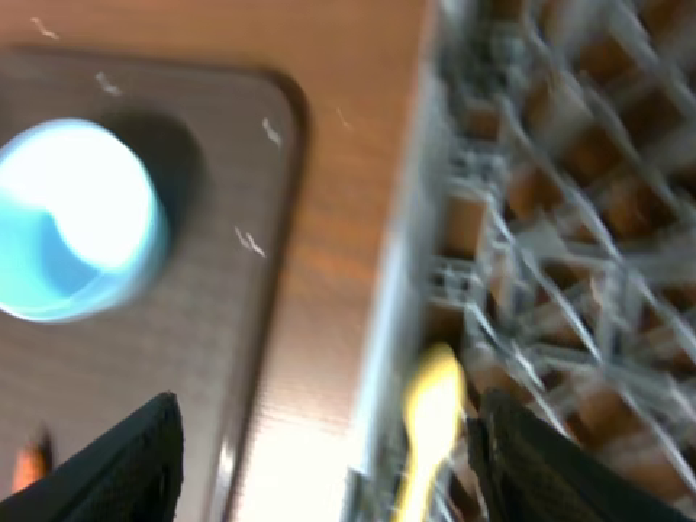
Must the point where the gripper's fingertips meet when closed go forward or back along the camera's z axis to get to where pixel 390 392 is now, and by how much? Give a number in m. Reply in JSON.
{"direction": "forward", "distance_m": 0.116}

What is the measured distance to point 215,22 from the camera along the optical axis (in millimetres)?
321

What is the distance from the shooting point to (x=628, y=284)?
24.5 centimetres

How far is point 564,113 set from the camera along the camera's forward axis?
0.853 feet

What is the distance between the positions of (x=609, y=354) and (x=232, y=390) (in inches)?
8.53

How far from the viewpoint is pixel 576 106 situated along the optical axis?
0.257m

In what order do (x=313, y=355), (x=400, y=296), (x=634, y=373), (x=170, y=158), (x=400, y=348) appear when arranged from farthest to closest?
(x=170, y=158) → (x=313, y=355) → (x=634, y=373) → (x=400, y=348) → (x=400, y=296)

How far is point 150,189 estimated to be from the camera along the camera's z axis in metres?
0.289

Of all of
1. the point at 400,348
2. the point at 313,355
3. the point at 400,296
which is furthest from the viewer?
the point at 313,355

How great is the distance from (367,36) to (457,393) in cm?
22.2

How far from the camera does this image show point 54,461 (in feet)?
1.053

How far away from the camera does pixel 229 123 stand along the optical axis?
312 mm

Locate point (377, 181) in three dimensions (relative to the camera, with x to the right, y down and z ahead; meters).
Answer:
(0.018, -0.049, 0.292)

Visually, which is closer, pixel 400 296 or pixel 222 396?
pixel 400 296

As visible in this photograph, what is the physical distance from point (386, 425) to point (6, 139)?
0.355 metres

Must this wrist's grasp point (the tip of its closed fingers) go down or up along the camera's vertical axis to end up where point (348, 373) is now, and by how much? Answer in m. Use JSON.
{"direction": "down", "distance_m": 0.034}

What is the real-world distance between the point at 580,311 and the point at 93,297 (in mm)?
285

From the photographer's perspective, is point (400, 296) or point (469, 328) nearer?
point (400, 296)

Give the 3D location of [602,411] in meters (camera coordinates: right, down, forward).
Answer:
(0.136, 0.081, 0.260)

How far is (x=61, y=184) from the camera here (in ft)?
1.021

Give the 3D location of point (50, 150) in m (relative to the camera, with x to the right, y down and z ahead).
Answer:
(-0.199, -0.074, 0.301)

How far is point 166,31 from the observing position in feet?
1.076

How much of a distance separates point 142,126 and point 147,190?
0.213 feet

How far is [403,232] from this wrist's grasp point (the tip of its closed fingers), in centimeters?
10.5

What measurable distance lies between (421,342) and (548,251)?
85mm

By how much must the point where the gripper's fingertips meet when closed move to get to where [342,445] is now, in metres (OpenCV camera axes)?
(0.002, 0.078, 0.191)

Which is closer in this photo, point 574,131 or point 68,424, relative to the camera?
point 574,131
